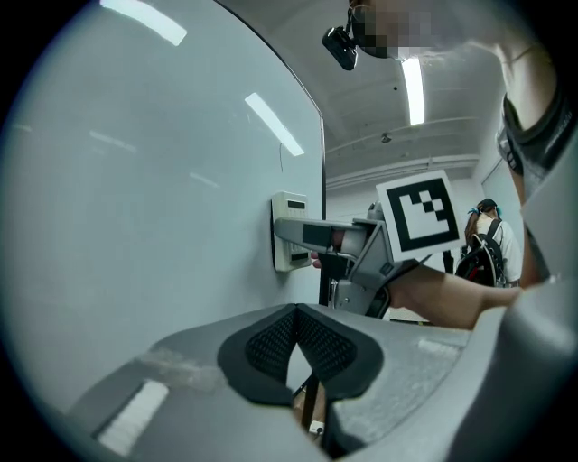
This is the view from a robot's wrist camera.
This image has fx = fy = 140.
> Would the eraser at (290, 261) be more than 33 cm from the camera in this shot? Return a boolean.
false
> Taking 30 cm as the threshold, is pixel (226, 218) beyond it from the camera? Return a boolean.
false
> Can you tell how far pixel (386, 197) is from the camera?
approx. 9.1 cm
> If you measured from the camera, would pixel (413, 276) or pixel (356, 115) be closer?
pixel (413, 276)
